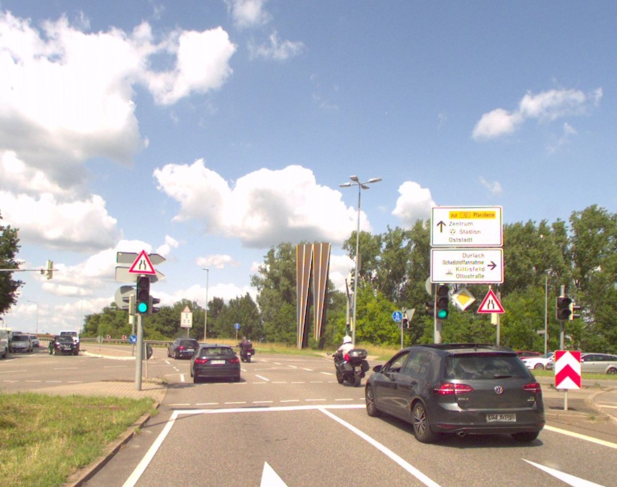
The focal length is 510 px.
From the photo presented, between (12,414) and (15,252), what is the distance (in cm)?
4680

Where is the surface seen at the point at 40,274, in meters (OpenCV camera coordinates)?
(-17.02, 1.80, 30.84)

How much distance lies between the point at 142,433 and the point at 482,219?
43.2 ft

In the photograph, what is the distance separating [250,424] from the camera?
29.6 ft

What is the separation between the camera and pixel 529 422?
6.95 meters

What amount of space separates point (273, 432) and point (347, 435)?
1.23 meters

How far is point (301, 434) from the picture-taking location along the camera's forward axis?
26.8 feet

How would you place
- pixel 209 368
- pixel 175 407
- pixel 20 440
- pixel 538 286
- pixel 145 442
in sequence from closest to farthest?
pixel 20 440
pixel 145 442
pixel 175 407
pixel 209 368
pixel 538 286

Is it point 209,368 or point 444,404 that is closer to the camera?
point 444,404

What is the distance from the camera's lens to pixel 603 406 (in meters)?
13.1

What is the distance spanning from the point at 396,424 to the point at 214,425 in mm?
3307

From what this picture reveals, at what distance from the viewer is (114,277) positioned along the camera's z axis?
592 inches

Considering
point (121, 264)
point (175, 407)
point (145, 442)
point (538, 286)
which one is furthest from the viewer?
point (538, 286)

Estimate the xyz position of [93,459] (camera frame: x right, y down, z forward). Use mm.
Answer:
(-2643, 2579, 5688)

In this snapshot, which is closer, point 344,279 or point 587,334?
point 344,279

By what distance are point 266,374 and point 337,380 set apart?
428cm

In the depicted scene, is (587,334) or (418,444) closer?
(418,444)

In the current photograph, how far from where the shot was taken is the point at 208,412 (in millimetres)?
10714

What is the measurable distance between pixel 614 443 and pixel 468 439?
2346 mm

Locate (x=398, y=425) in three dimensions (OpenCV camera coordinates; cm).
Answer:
(158, 321, 905)

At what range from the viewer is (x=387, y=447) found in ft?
23.2

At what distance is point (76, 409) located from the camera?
9.29 metres

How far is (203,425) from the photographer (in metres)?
8.94
